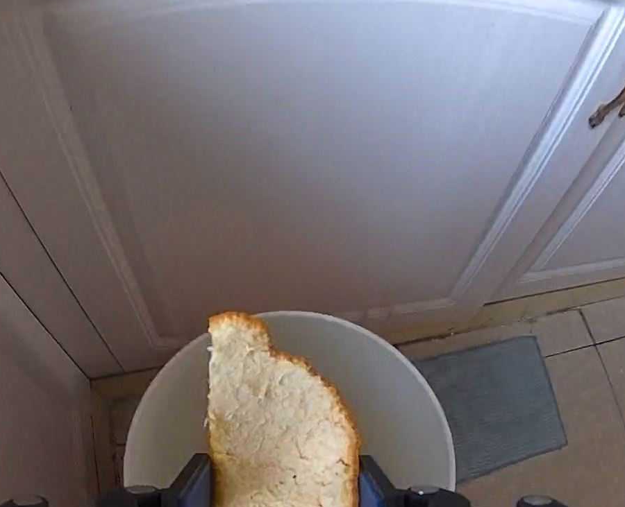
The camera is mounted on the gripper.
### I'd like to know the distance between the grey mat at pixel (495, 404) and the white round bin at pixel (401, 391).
55.2 centimetres

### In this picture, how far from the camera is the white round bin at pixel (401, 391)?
41.2 centimetres

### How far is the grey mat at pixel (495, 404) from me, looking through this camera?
87.3 centimetres

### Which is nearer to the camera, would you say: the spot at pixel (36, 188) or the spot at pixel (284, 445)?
The spot at pixel (284, 445)

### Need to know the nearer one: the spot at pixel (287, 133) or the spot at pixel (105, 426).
The spot at pixel (287, 133)

